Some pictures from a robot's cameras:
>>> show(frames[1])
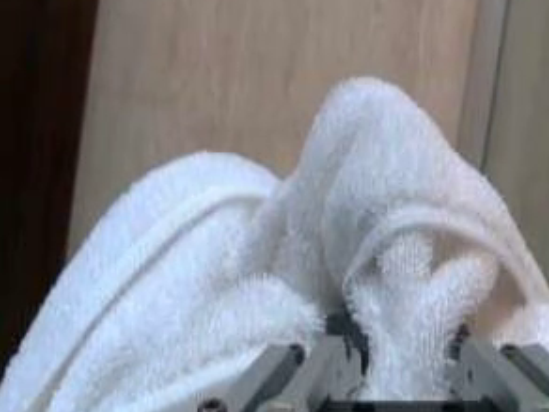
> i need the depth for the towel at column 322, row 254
215 mm.
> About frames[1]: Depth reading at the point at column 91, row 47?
827 mm.
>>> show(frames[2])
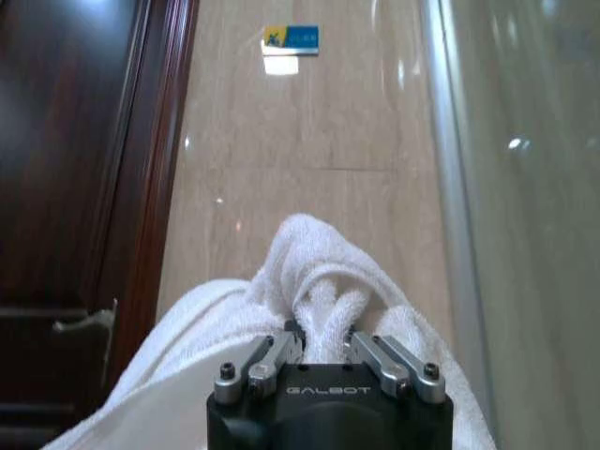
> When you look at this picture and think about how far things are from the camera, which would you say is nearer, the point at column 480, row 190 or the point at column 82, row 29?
The point at column 480, row 190.
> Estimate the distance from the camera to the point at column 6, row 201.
733 mm.
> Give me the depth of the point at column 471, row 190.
721 mm.
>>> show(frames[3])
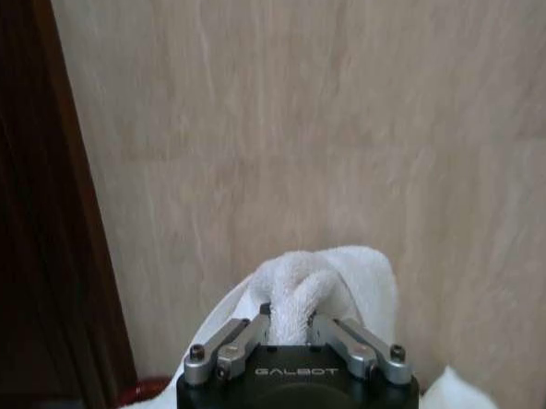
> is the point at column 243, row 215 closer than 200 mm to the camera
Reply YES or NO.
NO.
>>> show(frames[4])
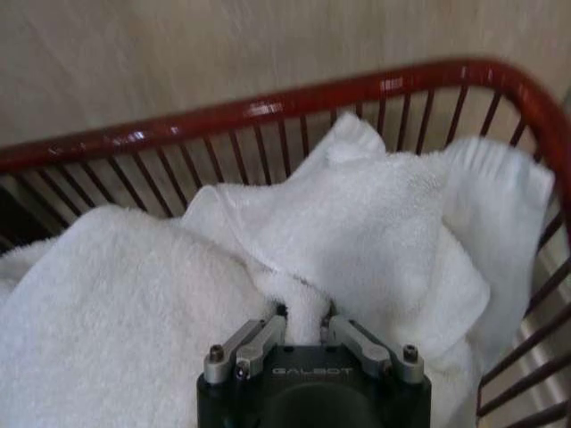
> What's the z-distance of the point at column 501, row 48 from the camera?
237 mm.
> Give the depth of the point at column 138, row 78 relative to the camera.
231 mm.
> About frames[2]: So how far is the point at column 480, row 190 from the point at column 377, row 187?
248 mm.
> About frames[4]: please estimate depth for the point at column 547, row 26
230 mm.
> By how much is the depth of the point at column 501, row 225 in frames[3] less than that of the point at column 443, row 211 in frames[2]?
420 mm.
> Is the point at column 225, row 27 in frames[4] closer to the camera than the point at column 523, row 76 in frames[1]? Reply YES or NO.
YES.
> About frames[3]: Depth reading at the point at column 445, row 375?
333 mm.
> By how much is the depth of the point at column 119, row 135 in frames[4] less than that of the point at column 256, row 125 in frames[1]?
648 mm.
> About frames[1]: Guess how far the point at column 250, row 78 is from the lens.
853 mm.
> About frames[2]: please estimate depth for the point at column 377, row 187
738 mm.
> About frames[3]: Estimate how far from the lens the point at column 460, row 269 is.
306 mm.
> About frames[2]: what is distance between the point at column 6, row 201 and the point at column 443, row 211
1056 mm.
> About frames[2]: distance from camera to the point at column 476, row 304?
645 mm.
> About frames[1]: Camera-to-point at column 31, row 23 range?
896 mm.
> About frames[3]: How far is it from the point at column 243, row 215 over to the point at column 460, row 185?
214 mm.
